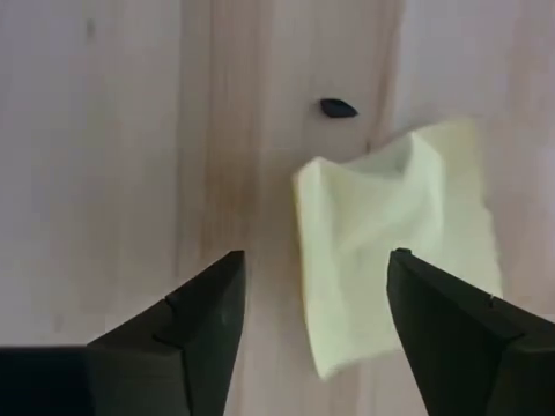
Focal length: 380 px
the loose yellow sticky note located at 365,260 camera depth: 13.0 centimetres
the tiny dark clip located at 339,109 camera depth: 12.5 centimetres
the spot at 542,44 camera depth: 12.9 centimetres
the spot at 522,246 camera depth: 14.0 centimetres
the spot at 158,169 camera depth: 12.3 centimetres
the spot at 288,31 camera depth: 12.1 centimetres
